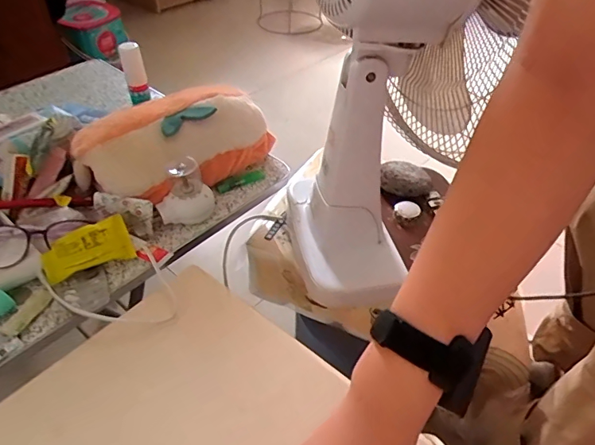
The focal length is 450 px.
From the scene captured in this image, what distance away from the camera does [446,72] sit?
0.505m

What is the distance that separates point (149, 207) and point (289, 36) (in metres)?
1.908

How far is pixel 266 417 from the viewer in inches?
17.81

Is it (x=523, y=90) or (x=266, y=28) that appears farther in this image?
(x=266, y=28)

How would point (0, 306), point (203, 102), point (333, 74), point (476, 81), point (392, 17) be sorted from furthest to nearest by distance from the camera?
point (333, 74) → point (203, 102) → point (476, 81) → point (0, 306) → point (392, 17)

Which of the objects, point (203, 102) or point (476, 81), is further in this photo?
point (203, 102)

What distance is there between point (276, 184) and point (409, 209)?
0.207 m

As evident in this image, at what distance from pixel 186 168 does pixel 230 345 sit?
8.86 inches

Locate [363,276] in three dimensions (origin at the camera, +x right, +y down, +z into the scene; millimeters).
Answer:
(90, 74, 617)

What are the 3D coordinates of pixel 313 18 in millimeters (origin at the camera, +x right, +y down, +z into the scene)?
(83, -1093, 2423)

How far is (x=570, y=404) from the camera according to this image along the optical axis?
1.553 ft

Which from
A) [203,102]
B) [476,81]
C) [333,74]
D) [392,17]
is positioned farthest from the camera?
[333,74]

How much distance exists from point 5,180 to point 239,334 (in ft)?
1.209

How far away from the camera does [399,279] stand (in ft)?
2.023

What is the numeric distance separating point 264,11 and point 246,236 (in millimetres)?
2039

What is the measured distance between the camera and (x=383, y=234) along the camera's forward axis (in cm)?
61.4

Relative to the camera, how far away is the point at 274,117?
183.9 cm

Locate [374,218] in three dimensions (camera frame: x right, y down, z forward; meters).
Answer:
(0.103, -0.005, 0.608)

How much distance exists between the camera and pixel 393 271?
617 millimetres

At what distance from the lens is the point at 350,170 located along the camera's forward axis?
0.575m

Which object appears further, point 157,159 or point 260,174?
point 260,174

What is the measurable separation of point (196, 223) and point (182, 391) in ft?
0.718

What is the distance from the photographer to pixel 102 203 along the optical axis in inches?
23.02
